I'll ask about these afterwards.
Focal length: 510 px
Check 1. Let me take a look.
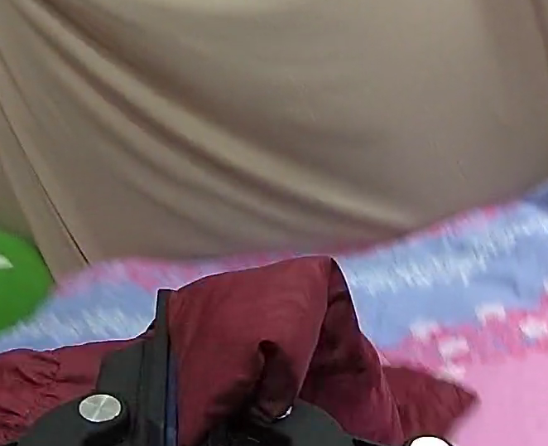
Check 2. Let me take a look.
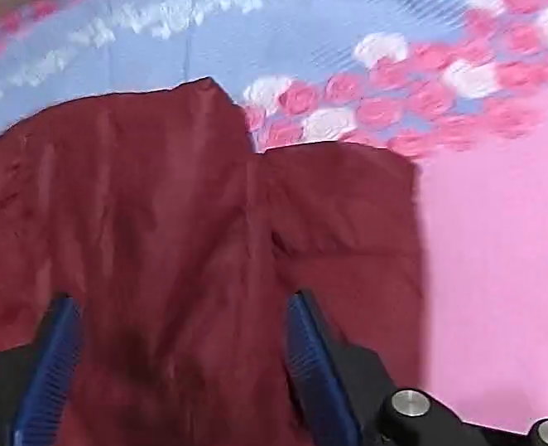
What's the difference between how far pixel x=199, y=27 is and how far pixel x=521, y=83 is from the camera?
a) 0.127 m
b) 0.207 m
a
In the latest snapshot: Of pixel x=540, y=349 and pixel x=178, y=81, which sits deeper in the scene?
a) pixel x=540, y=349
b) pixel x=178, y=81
b
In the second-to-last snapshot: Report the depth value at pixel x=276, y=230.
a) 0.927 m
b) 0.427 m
a
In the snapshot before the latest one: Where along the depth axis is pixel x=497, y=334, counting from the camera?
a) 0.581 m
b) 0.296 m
a
